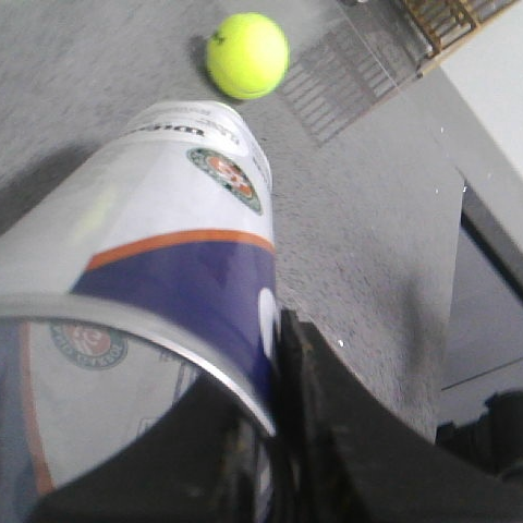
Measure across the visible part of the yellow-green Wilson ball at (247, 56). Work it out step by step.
Physical size ≈ 6.7 cm
Opposite edges: (206, 56), (288, 56)
Size in the image = 288 − 206 = 82 px
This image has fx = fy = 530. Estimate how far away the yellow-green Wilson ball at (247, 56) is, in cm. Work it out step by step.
Depth = focal length × physical size ÷ size in the image = 530 × 6.7 ÷ 82 = 43.3 cm
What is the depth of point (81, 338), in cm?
14.7
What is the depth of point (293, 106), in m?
0.56
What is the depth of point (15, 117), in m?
0.27
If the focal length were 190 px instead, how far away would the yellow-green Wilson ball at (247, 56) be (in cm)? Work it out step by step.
Depth = focal length × physical size ÷ size in the image = 190 × 6.7 ÷ 82 = 15.5 cm
